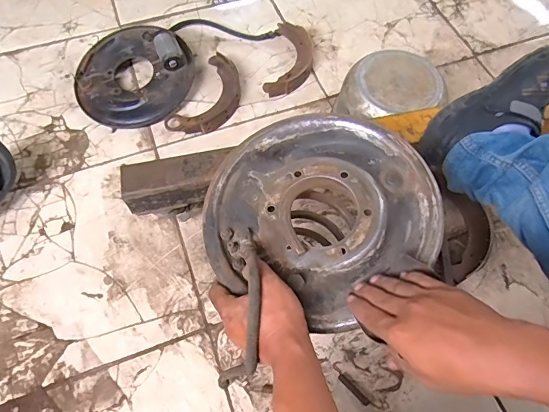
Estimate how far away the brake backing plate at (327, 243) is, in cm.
48.4
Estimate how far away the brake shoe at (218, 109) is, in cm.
93.3
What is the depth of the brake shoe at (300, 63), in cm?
98.5
